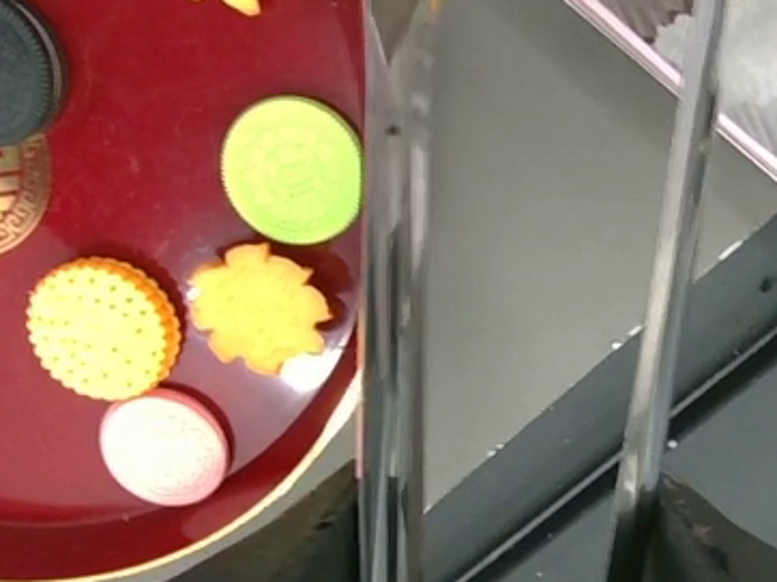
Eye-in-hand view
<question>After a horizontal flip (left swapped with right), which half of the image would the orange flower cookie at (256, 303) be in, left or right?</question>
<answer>right</answer>
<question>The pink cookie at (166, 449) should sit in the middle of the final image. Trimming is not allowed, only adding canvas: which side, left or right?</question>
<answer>left</answer>
